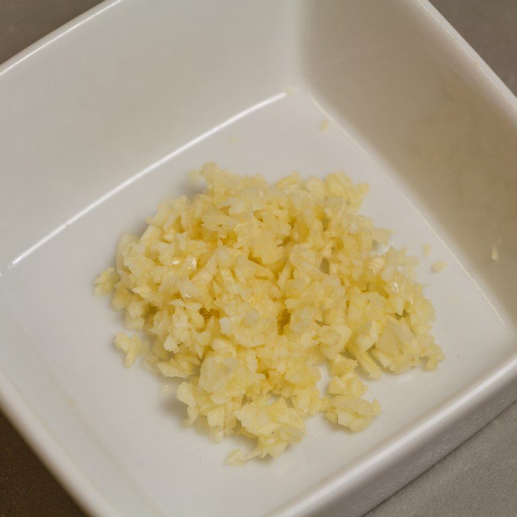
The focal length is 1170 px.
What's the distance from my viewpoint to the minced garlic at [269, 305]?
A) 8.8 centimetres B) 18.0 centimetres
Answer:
B) 18.0 centimetres
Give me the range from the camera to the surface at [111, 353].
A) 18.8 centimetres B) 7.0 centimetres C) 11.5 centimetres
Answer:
A) 18.8 centimetres
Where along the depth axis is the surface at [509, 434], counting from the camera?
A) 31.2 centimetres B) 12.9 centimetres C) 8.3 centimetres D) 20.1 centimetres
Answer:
D) 20.1 centimetres
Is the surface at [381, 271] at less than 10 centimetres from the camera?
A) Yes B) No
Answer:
B) No
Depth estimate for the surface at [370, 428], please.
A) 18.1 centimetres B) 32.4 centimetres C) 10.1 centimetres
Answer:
A) 18.1 centimetres
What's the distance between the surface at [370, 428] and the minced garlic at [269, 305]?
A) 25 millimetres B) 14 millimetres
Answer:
A) 25 millimetres
